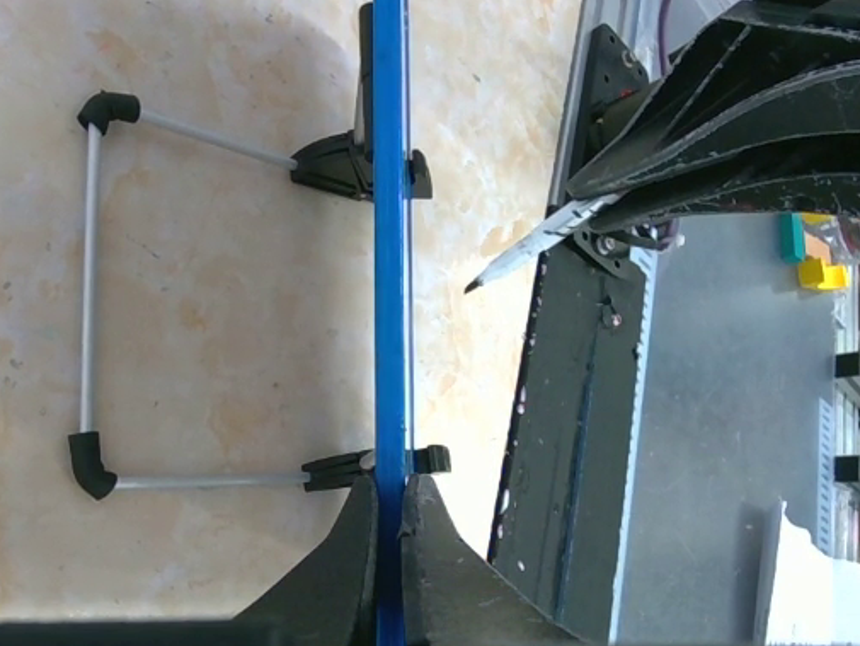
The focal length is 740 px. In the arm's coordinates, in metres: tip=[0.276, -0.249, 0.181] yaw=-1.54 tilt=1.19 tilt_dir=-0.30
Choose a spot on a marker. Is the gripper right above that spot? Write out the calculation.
Marker: pixel (576, 212)
Spot straight below the gripper: (113, 518)
Error right in the picture ≈ 0.127 m
Error up in the picture ≈ 0.119 m
Picture right, in the arm's axes = (cos(yaw), sin(yaw)) = (cos(-1.54), sin(-1.54)) = (0.031, -1.000)
Picture up, in the arm's axes = (-sin(yaw), cos(yaw)) = (1.000, 0.031)
Move = error right × picture right + error up × picture up = 0.127 × (0.031, -1.000) + 0.119 × (1.000, 0.031) = (0.123, -0.123) m
New position = tip + move = (0.276, -0.249) + (0.123, -0.123) = (0.399, -0.372) m
Length of the move = √(0.123² + (-0.123)²) = 0.174 m
Lined up (within 0.02 m)? 0.174 ≥ 0.02, so no
